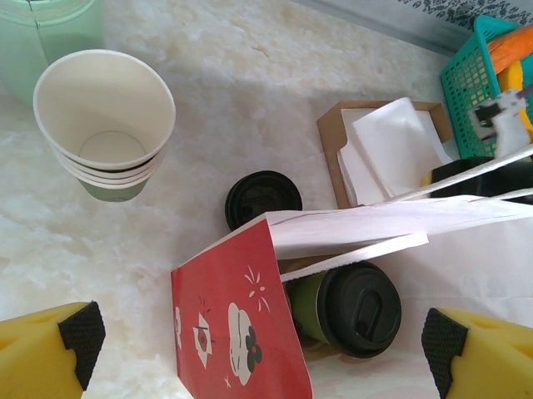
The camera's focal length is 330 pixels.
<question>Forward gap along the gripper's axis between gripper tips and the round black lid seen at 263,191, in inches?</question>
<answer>11.5 in</answer>
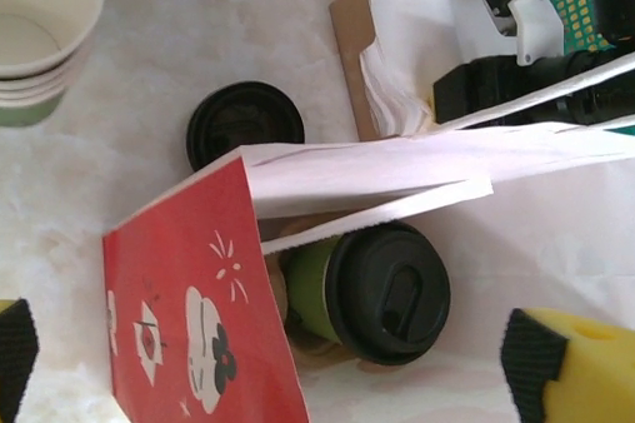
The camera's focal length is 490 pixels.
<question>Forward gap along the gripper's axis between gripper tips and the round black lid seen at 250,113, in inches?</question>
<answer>11.5 in</answer>
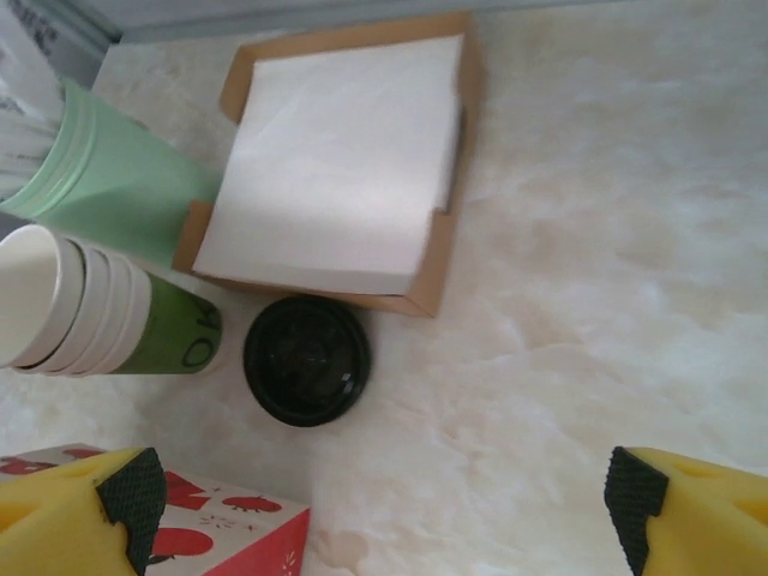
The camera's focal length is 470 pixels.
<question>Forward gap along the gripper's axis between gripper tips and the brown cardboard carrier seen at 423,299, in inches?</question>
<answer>7.9 in</answer>
